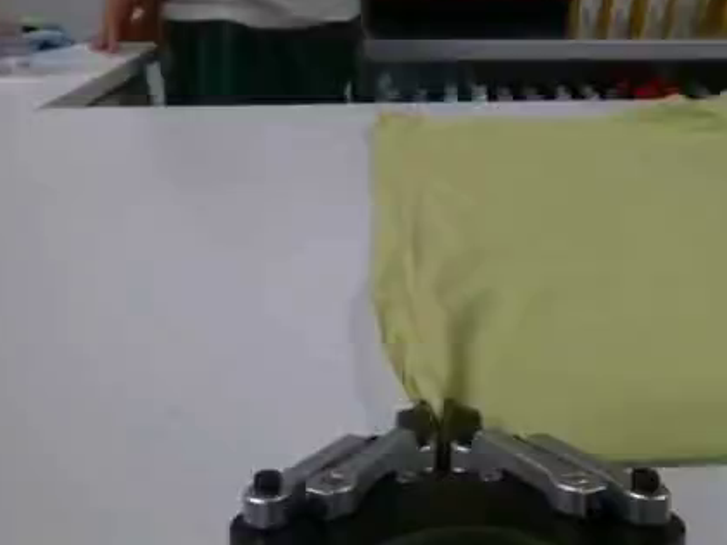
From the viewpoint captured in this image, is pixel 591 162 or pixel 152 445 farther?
pixel 591 162

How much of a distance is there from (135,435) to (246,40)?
0.786 meters

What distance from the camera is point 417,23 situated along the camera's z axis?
4.152 feet

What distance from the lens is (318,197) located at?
414mm

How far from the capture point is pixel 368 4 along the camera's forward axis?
127.0 cm

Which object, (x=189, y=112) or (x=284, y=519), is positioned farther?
(x=189, y=112)

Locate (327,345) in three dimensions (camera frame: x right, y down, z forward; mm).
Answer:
(-17, 35, 272)

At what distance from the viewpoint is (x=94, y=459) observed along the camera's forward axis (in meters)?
0.222

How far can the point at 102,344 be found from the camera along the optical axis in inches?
11.16

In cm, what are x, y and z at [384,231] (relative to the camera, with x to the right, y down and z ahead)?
(1.4, -2.5, 35.4)

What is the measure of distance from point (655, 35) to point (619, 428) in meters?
1.290

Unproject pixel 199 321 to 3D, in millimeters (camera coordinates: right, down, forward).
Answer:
(-82, 25, 294)

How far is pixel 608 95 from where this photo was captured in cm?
132.5

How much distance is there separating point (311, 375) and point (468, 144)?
0.296 meters

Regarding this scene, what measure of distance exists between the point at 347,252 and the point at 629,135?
303 millimetres

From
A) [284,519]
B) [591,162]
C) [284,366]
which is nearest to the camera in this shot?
[284,519]

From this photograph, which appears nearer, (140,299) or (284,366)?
(284,366)

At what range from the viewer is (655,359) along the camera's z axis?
24.6 cm

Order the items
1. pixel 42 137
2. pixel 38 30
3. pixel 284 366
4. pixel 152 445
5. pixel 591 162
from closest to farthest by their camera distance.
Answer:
pixel 152 445
pixel 284 366
pixel 591 162
pixel 42 137
pixel 38 30

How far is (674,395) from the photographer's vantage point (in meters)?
0.228

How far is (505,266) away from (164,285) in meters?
0.190

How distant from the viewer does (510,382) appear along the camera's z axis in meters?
0.240

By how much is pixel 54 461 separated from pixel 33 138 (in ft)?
1.403
